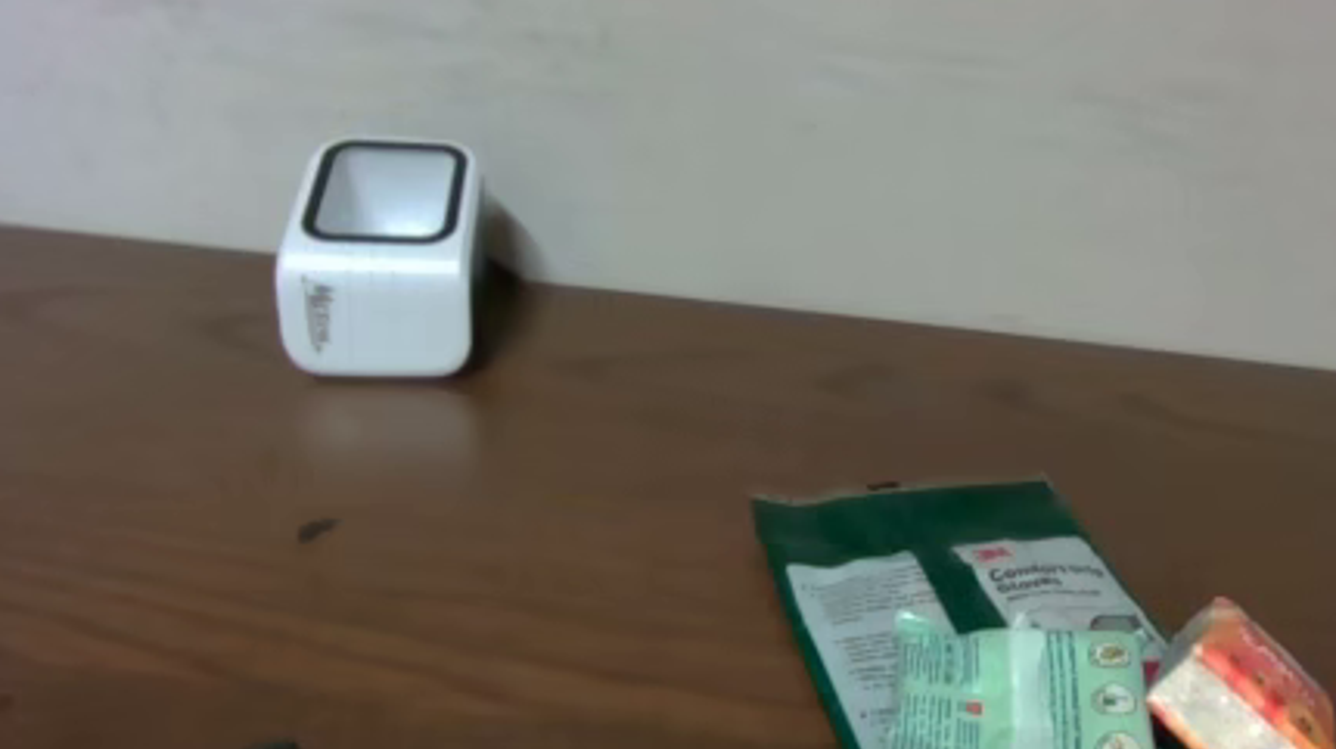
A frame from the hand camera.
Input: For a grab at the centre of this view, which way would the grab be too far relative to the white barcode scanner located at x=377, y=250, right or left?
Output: right
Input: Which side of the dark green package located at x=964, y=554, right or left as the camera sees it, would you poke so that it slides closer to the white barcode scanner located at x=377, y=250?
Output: right
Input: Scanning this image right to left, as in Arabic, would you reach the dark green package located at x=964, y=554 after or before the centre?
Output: before
